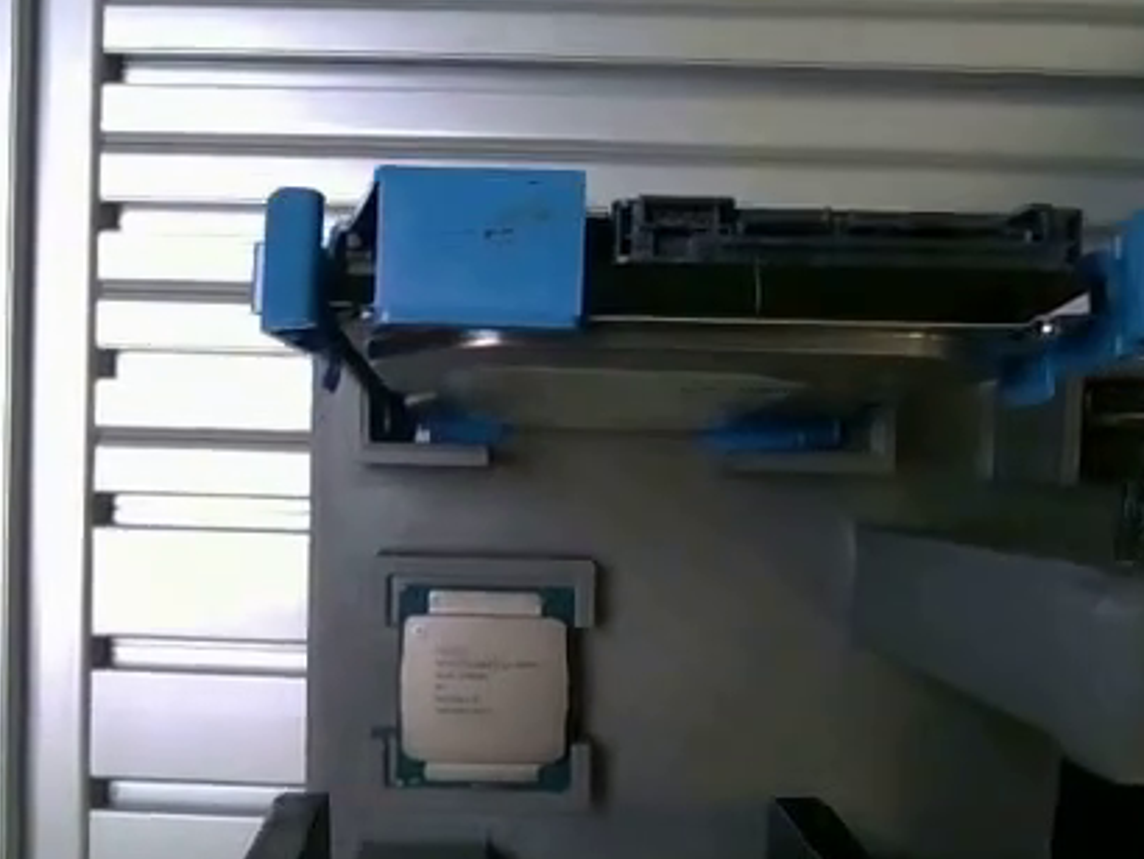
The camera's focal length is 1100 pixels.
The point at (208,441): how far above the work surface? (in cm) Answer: It's 0.0 cm up.
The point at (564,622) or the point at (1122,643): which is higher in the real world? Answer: It's the point at (1122,643).
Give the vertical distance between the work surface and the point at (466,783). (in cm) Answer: Its height is 1.8 cm.
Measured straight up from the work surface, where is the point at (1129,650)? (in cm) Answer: Its height is 14.2 cm.
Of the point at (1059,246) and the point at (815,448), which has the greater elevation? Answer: The point at (1059,246) is higher.
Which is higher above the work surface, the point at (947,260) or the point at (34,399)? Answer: It's the point at (947,260).
